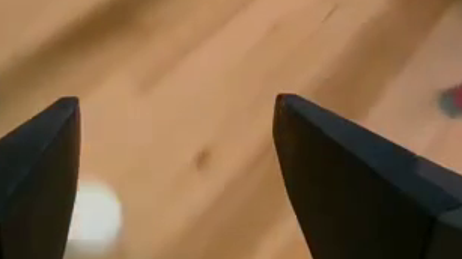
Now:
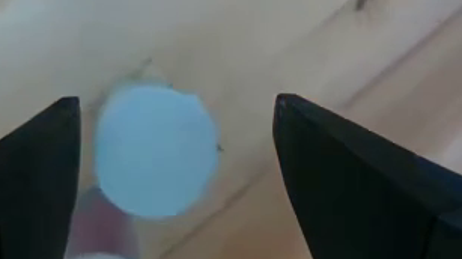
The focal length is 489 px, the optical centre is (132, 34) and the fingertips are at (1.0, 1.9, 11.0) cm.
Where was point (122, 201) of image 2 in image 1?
[80, 248]
